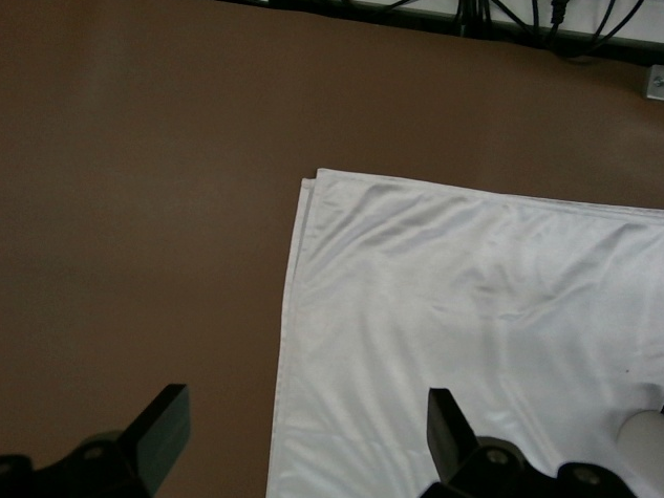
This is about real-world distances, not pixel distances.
[INFO] pixel 372,145 → pixel 368,442 length: 38 cm
[INFO] camera range to pixel 372,145: 51 cm
[INFO] lens-to-pixel 391,421 distance: 52 cm
[INFO] distance camera to pixel 619,218: 50 cm
[INFO] pixel 641,236 to pixel 282,40 straight line: 51 cm
[INFO] direct distance pixel 391,421–pixel 619,218: 39 cm
